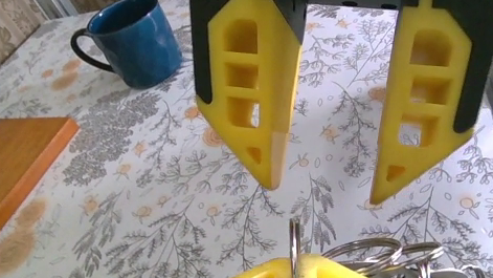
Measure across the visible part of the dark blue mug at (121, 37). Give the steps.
Actual span ≈ 11.2 cm
Edges: (106, 7), (146, 87)
Span in pixels = √((146 - 106)² + (87 - 7)²) = 89 px
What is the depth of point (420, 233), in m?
0.288
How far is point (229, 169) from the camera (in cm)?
37.7
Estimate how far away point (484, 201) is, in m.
0.293
